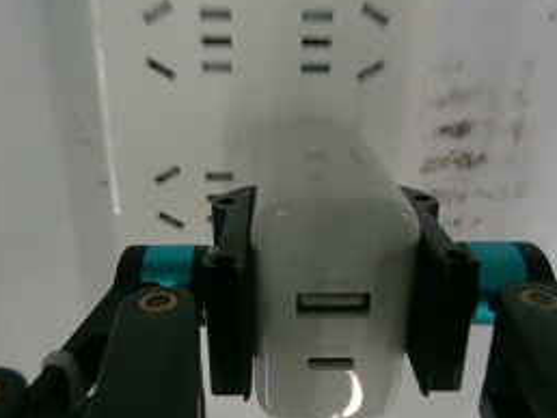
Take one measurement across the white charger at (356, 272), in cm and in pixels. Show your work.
Actual span ≈ 2.8 cm
Endpoints: (255, 272), (413, 272)
Span in pixels = 413 − 255 = 158 px
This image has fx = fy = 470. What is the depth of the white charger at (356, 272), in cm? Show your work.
Distance = focal length × actual span ÷ span in pixels = 470 × 2.8 ÷ 158 = 8.3 cm
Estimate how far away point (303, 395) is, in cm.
9.2
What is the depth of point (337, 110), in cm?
12.4
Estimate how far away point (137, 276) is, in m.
0.083
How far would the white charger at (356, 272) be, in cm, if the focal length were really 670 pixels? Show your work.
Distance = focal length × actual span ÷ span in pixels = 670 × 2.8 ÷ 158 = 11.9 cm
